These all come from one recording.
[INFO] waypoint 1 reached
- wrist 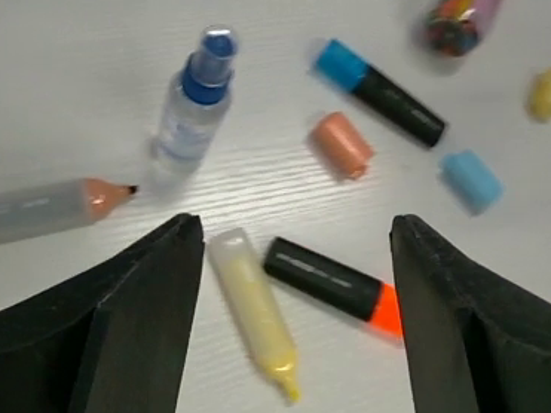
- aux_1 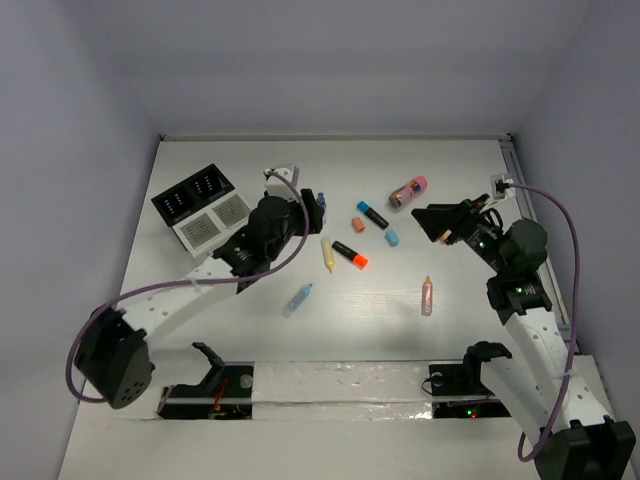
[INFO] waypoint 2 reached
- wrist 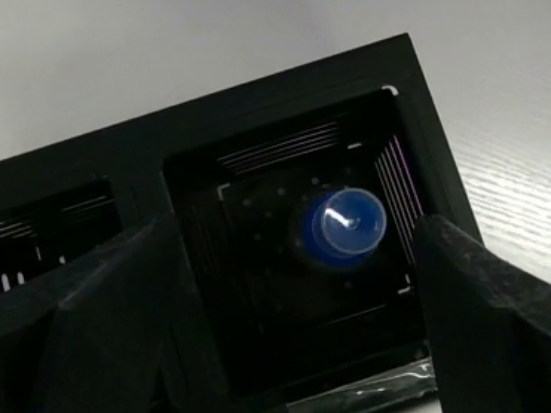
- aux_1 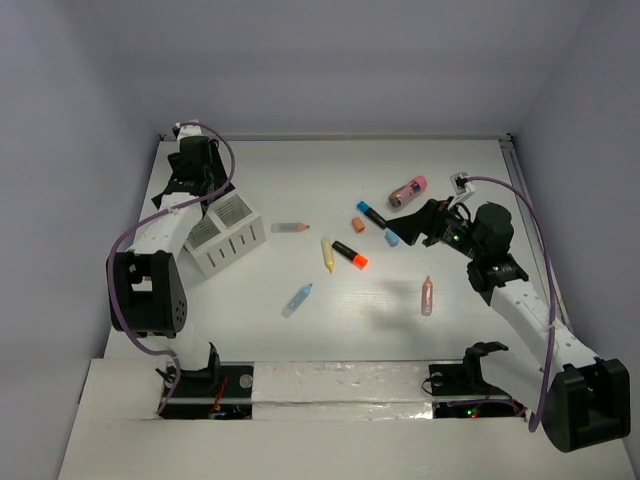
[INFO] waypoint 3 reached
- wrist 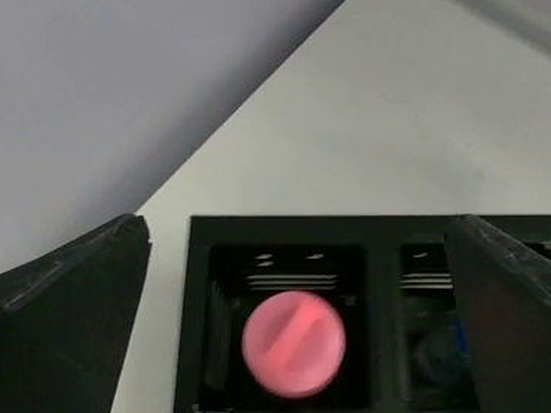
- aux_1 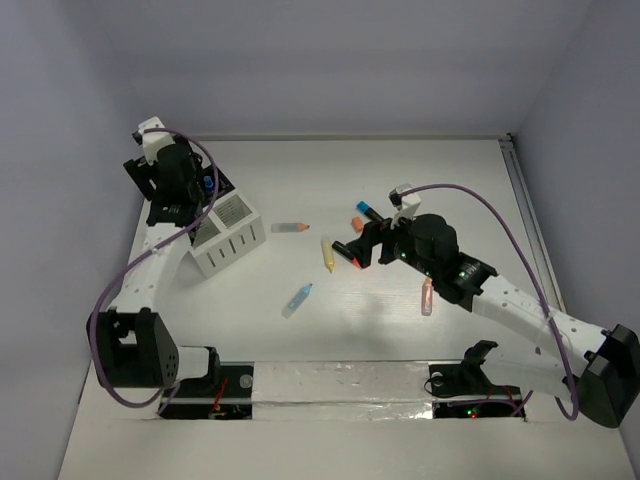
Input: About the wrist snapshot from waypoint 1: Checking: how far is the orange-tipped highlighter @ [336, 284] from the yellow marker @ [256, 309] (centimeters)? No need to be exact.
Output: approx. 5 cm
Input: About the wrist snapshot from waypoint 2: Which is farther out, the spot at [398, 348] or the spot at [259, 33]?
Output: the spot at [259, 33]
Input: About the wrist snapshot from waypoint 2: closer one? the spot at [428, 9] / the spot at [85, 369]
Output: the spot at [85, 369]
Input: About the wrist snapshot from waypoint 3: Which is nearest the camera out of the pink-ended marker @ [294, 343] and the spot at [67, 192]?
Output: the pink-ended marker @ [294, 343]
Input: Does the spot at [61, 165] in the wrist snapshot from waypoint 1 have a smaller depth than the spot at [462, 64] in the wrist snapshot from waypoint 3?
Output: yes
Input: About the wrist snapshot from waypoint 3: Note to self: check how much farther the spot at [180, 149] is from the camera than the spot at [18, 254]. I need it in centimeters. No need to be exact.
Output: approx. 7 cm
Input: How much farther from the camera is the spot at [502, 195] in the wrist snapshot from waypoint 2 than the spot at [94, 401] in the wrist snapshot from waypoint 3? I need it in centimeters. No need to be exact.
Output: 18 cm
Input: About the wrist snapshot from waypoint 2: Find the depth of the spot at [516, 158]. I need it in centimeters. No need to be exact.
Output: approx. 30 cm
